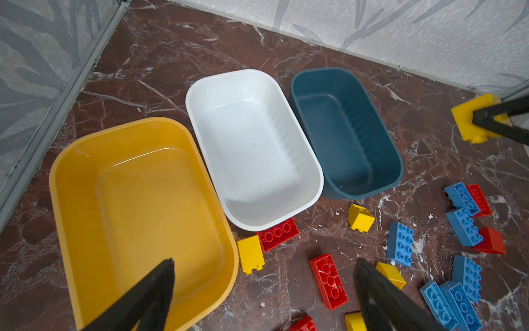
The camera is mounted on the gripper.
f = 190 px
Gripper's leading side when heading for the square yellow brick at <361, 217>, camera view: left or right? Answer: right
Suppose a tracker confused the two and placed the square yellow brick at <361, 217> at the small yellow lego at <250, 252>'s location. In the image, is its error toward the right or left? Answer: left
